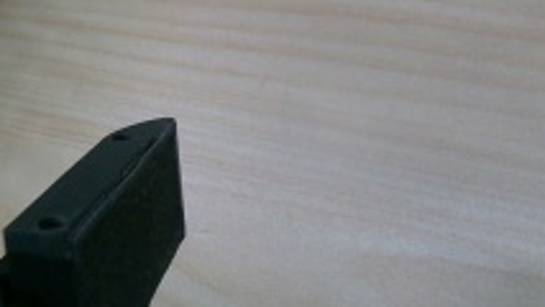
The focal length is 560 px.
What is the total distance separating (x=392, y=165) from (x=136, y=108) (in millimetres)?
82

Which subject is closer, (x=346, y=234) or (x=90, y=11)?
(x=346, y=234)

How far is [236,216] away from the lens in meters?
0.157

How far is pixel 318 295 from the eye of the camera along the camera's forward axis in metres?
0.144

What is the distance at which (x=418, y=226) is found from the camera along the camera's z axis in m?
0.144

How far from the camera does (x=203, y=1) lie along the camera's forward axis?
190 mm

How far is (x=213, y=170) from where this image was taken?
0.539 ft

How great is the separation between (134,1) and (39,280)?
0.146m

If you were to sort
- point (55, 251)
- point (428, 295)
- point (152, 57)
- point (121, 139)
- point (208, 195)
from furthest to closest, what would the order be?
point (152, 57)
point (208, 195)
point (428, 295)
point (121, 139)
point (55, 251)

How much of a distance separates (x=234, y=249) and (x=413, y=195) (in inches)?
1.97

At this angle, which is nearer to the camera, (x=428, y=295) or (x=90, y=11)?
(x=428, y=295)

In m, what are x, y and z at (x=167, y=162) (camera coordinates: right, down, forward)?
(-0.017, 0.001, 0.094)

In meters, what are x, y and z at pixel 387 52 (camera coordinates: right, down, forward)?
(0.035, -0.031, 0.165)

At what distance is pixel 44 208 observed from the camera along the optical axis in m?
0.073

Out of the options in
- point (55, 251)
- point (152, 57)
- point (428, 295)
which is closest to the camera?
point (55, 251)

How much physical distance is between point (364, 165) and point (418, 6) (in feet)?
0.182

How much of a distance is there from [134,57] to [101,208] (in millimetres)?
122

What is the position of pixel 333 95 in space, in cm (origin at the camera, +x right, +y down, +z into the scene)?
(1.9, -1.7, 16.4)

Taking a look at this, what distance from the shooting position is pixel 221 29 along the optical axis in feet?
0.600

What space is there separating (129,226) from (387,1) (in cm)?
12.2

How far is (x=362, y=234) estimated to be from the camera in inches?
5.77

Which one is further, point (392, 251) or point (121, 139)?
point (392, 251)

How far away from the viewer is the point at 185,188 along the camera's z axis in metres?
0.164
